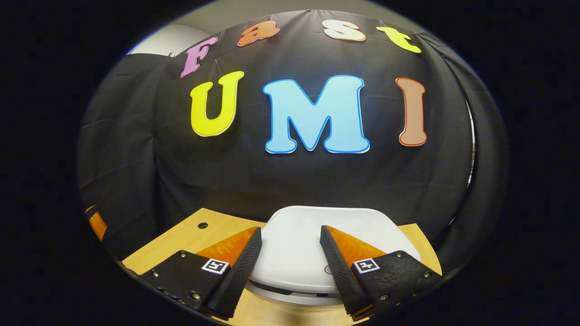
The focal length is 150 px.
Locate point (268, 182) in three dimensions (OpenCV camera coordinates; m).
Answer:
(-0.085, 0.065, 0.532)

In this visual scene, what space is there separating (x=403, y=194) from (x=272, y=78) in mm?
708

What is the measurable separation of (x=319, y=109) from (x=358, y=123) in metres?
0.132

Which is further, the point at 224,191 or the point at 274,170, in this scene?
the point at 224,191

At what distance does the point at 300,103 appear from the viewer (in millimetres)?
419

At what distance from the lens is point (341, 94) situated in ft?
1.241

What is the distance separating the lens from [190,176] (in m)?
0.624

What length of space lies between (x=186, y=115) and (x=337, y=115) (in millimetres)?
683

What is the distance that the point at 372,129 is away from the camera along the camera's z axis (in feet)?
1.300

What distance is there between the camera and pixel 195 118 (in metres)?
0.522

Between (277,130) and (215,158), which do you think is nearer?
(277,130)

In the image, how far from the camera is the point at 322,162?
1.523 feet

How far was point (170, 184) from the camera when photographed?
633mm

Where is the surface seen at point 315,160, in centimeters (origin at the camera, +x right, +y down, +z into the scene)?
(7.8, -2.4, 46.7)

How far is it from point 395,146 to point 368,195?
0.222 m

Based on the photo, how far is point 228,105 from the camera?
1.564ft

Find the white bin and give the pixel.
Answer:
[312,253]

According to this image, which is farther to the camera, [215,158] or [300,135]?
[215,158]
